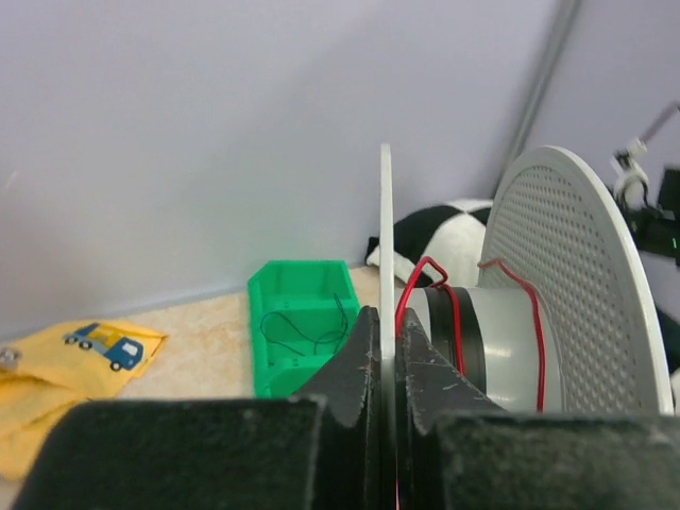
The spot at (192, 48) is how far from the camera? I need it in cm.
It's roughly 65.3cm from the lens.
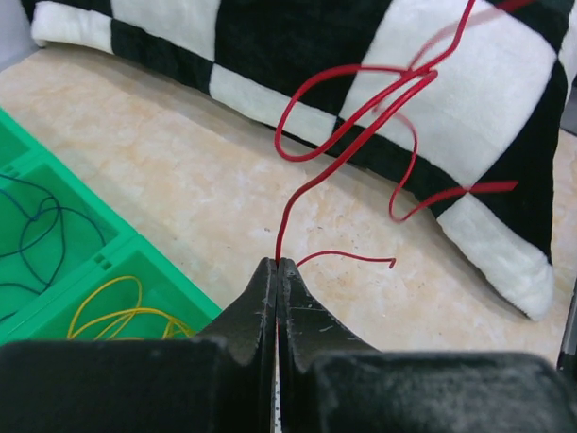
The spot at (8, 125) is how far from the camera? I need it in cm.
It's roughly 36.0cm from the lens.
